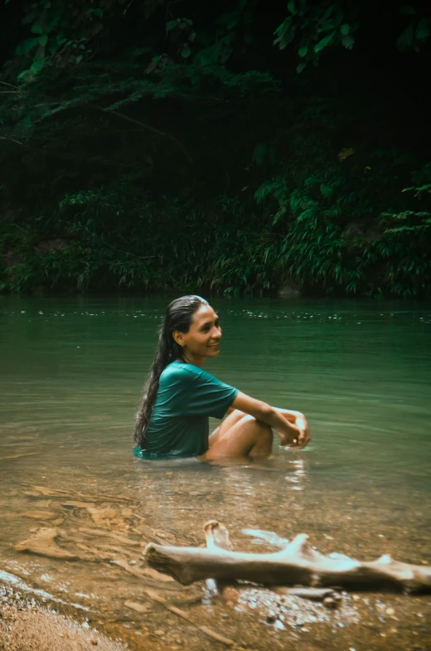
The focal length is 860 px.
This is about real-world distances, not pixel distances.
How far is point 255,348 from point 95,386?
3.09 meters

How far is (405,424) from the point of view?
5.53 metres

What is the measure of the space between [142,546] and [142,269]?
22.2 meters

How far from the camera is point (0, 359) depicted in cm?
881

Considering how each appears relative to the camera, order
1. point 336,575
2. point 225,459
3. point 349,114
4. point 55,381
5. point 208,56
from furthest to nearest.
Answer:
point 349,114, point 208,56, point 55,381, point 225,459, point 336,575

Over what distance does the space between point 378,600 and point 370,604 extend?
0.03 metres

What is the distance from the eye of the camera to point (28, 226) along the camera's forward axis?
27.3 metres

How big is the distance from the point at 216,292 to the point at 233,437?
1920 centimetres

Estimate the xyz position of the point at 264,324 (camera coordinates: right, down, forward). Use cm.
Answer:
(75, -1, 1312)

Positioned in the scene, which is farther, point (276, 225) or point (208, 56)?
point (276, 225)

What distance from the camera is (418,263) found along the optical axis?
20391 mm

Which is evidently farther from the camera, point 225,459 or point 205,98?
point 205,98

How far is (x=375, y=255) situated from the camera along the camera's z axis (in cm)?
2098

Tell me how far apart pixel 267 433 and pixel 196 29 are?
1967 centimetres

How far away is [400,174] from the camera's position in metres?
22.3

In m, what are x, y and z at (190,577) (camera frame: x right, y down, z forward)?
(-0.07, 0.72, 2.45)

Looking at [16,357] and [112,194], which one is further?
[112,194]

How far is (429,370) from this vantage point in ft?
26.2

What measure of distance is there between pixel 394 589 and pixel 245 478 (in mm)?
1646

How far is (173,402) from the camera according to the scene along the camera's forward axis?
432 cm

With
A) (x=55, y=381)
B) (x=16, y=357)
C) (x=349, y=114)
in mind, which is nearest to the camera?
(x=55, y=381)

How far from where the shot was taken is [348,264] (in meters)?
21.1

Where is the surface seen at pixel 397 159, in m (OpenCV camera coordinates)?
(4.67, -4.26, 22.12)
